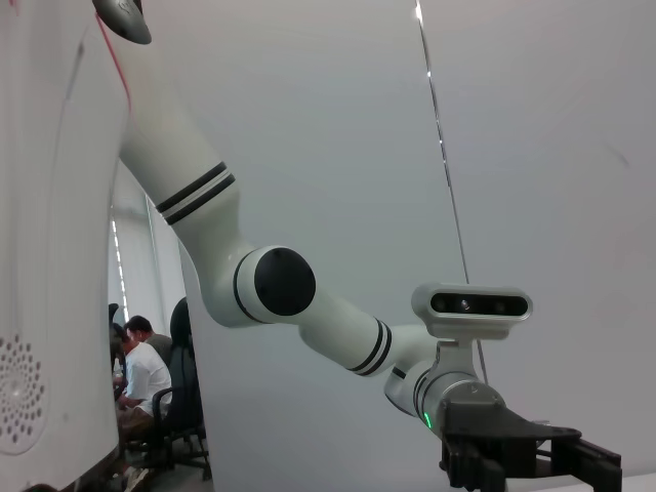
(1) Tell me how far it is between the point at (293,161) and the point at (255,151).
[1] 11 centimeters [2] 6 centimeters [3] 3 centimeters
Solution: [2] 6 centimeters
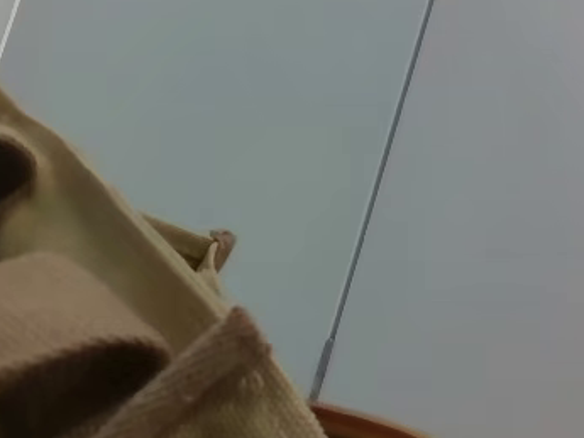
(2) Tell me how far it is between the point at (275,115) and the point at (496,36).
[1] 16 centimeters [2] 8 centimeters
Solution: [1] 16 centimeters
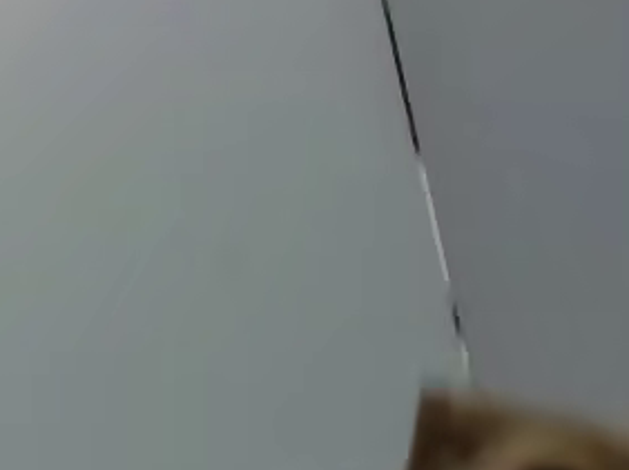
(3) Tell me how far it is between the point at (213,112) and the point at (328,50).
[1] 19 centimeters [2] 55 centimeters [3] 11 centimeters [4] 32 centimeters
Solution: [3] 11 centimeters
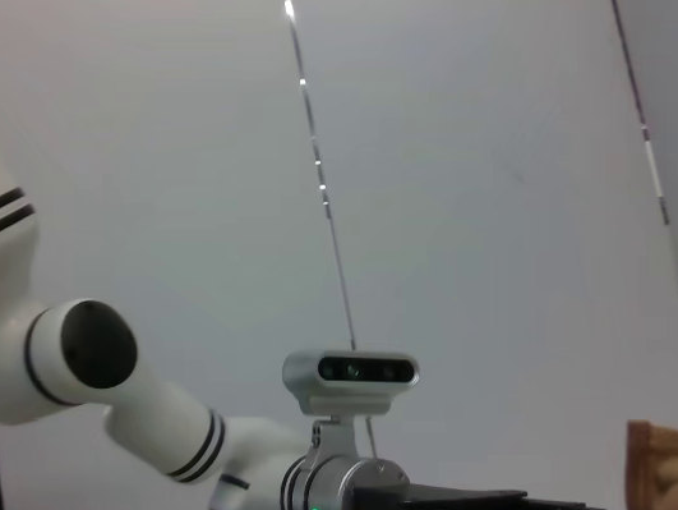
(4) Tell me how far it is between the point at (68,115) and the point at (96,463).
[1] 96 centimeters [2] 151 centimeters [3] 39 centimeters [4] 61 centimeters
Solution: [3] 39 centimeters
